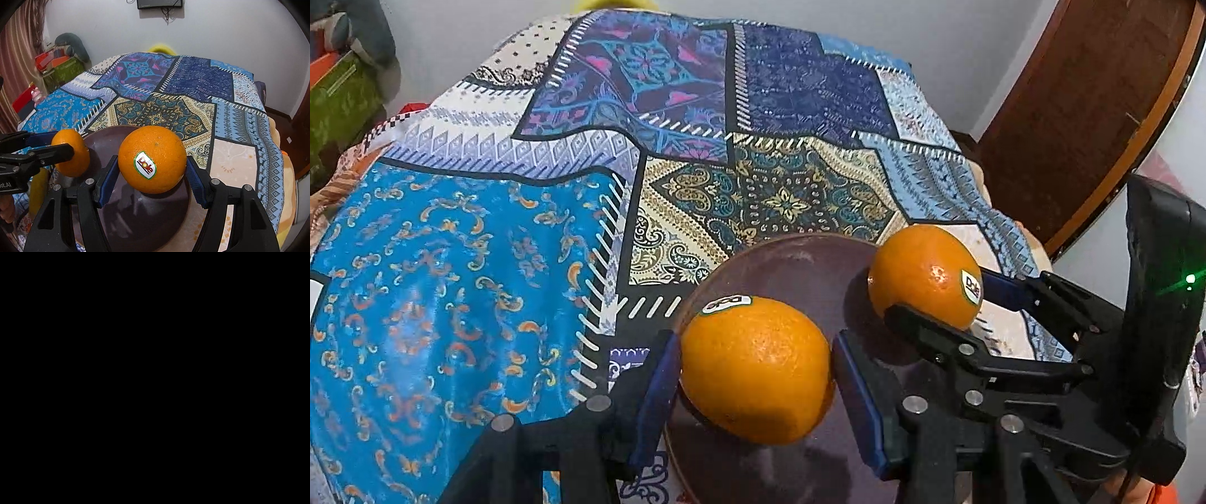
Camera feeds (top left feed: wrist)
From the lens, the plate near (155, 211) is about 12 cm away.
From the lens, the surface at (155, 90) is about 31 cm away.
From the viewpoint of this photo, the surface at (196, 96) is 27 cm away.
